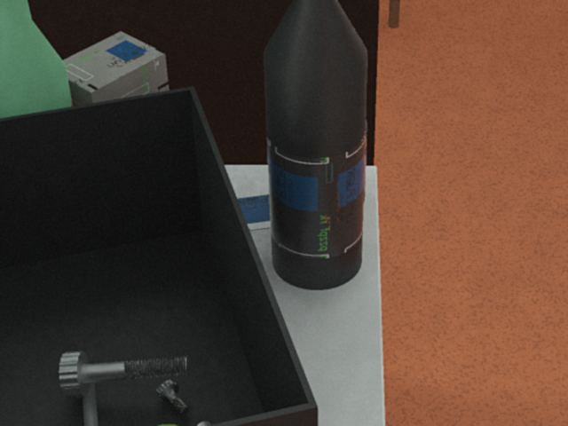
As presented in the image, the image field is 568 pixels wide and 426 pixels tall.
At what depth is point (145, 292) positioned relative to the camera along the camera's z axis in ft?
3.414

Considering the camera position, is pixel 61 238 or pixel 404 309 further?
pixel 404 309

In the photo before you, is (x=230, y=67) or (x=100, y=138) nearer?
(x=100, y=138)

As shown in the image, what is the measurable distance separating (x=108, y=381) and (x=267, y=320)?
180mm

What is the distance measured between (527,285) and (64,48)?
102.5 cm

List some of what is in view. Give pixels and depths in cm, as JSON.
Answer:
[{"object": "bolt", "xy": [170, 394], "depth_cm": 92.3}]

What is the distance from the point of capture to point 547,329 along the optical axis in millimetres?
2001

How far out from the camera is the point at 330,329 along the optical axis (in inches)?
39.39

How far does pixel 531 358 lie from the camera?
6.390 ft

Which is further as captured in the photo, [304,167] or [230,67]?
[230,67]

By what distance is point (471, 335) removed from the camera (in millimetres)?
1994

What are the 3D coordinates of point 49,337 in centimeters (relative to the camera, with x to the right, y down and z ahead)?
(-21.3, 11.3, 99.7)

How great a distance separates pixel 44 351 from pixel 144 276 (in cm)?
12.6

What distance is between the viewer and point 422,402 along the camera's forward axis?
73.80 inches

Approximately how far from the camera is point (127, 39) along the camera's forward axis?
1088mm

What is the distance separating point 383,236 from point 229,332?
1.245 metres

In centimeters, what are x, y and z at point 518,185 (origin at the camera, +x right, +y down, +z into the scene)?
(49.8, -5.7, 233.3)

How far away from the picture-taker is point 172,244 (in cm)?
109.4
